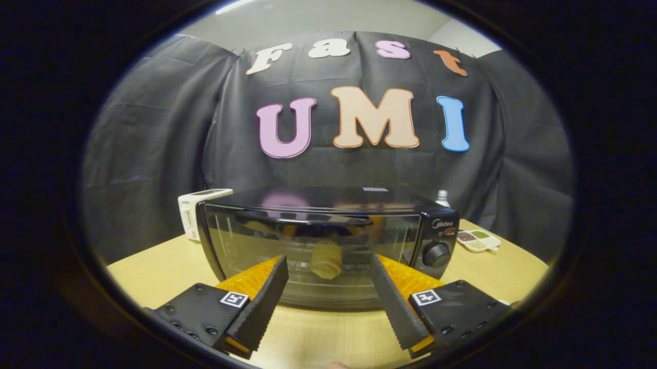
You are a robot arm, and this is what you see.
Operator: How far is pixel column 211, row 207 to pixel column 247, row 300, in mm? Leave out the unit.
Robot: 165
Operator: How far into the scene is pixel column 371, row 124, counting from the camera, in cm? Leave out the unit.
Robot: 59.7
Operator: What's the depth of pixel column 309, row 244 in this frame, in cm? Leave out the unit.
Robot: 16.6
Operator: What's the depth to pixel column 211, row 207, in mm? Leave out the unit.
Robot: 175
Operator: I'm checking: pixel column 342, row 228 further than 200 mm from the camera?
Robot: no
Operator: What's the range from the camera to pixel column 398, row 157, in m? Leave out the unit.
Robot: 0.612
